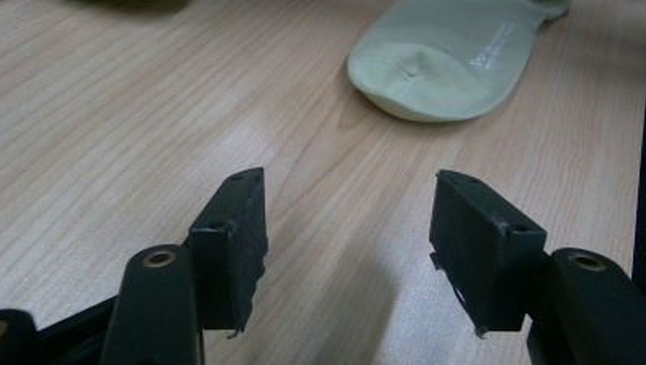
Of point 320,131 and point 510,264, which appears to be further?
point 320,131

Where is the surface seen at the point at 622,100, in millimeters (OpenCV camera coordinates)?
(162, -44, 190)

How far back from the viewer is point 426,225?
130 millimetres

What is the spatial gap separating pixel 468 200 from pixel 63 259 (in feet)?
0.38

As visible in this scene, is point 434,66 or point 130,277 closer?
point 130,277

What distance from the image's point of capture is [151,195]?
0.386ft

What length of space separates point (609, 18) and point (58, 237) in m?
0.33

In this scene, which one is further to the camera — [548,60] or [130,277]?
[548,60]

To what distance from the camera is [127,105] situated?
13.4 centimetres

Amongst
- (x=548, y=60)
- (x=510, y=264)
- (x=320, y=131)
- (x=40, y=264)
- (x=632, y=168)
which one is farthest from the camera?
(x=548, y=60)

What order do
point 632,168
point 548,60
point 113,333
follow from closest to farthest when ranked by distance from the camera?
point 113,333 < point 632,168 < point 548,60

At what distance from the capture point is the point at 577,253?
66mm

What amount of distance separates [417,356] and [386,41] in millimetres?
138

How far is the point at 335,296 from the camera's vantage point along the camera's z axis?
0.11 meters

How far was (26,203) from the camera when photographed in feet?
0.36

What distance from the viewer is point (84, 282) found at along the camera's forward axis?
101 mm

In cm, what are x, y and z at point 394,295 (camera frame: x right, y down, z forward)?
(2.3, 3.7, 11.5)

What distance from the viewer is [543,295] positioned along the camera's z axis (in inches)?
2.69

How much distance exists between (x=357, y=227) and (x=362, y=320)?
1.24 inches

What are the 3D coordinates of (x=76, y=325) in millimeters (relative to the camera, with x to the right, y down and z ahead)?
(-43, 25, 60)

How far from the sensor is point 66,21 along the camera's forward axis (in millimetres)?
151

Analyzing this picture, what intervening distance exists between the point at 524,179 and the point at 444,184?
80 mm

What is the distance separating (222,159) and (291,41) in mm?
76
